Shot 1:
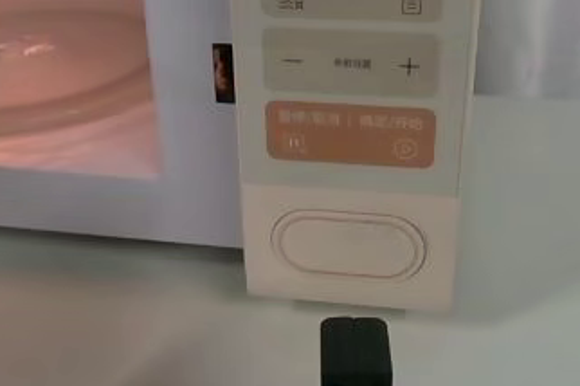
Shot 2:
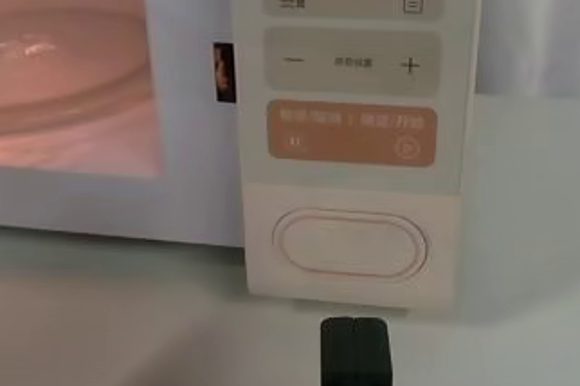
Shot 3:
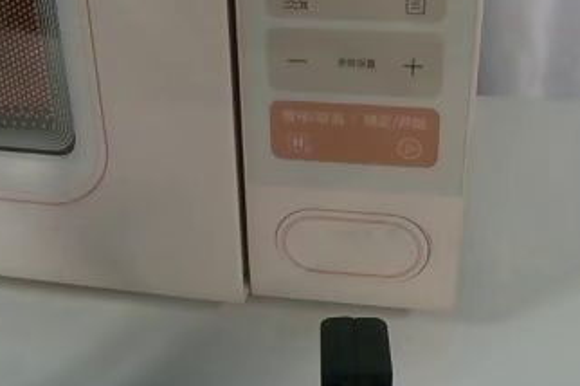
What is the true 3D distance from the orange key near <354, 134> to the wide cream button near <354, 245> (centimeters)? The vector from the orange key near <354, 134> to the wide cream button near <354, 245> has a length of 5cm.
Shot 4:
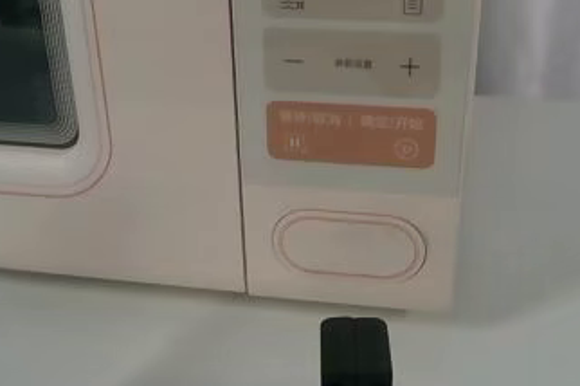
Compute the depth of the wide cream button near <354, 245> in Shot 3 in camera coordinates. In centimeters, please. From the look of it, the wide cream button near <354, 245> in Shot 3 is 27cm from the camera.
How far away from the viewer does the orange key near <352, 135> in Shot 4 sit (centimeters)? The distance between the camera and the orange key near <352, 135> in Shot 4 comes out to 25cm.
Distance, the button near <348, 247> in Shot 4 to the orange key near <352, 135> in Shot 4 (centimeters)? Taking depth into account, the button near <348, 247> in Shot 4 and the orange key near <352, 135> in Shot 4 are 5cm apart.
